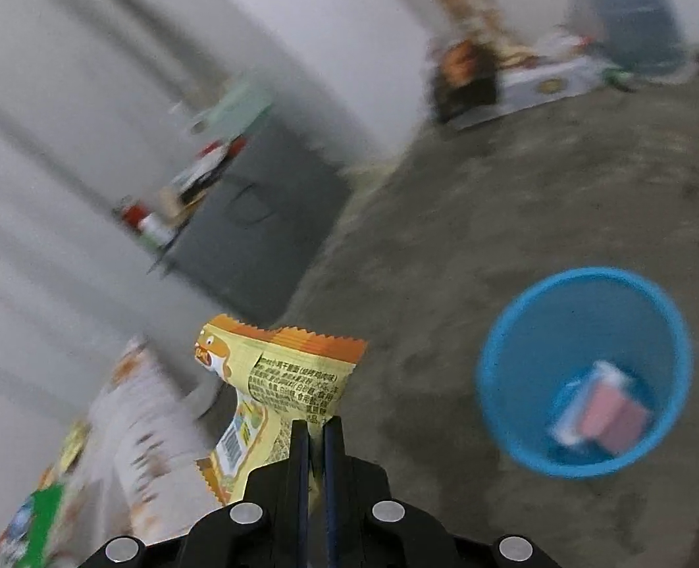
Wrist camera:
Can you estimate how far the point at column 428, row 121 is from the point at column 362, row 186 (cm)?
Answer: Around 34.2 centimetres.
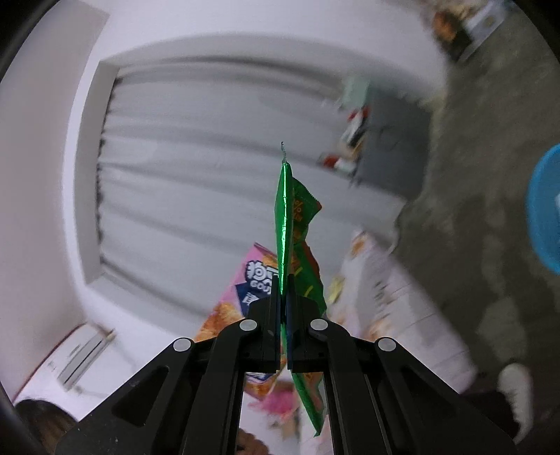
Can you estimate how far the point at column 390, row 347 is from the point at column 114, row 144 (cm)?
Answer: Around 202.8 centimetres.
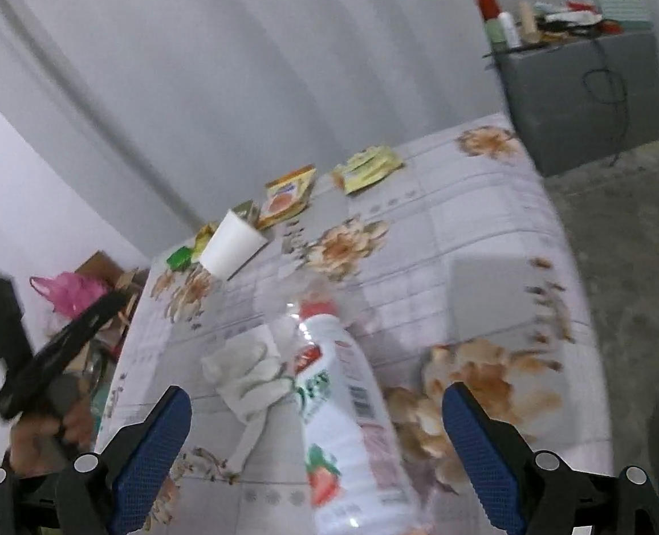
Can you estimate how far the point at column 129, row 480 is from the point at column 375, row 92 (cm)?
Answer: Around 107.1 centimetres.
